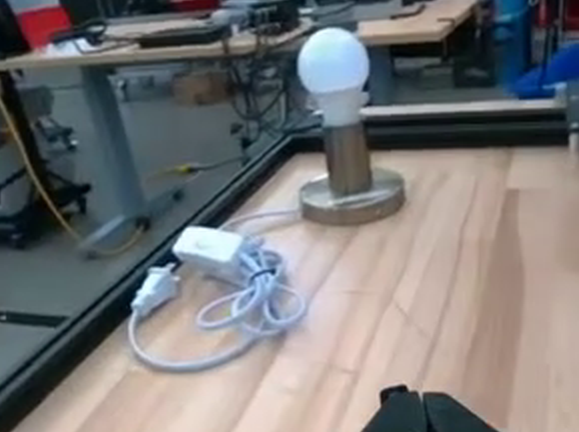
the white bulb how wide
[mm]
around 57 millimeters
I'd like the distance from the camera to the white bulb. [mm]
around 520 millimeters
